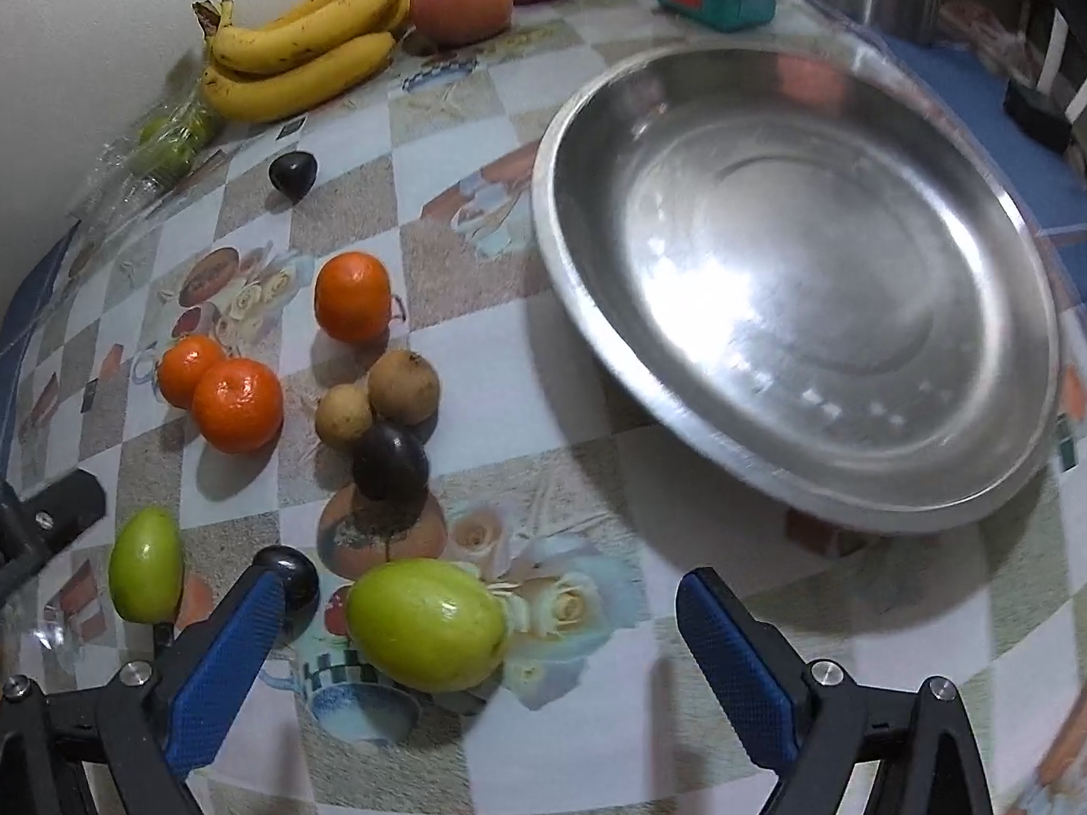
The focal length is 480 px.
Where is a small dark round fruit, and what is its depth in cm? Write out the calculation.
Position in the image: (389, 460)
Opposite edges: (352, 461), (427, 461)
Size in the image = 427 - 352 = 75 px
Physical size ≈ 2.6 cm
Depth = focal length × physical size / size in the image = 480 × 2.6 / 75 = 16.6 cm
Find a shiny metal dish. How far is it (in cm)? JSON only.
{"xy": [813, 279], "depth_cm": 14.8}
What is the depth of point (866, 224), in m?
0.14
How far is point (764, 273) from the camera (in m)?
0.15
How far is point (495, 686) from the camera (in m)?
0.14
